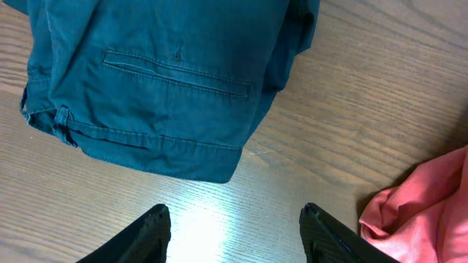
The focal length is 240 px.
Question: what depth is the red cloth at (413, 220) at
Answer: 25.7 cm.

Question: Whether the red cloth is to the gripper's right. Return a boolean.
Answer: True

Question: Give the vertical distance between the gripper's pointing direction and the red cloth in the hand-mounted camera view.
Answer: 12.8 cm down.

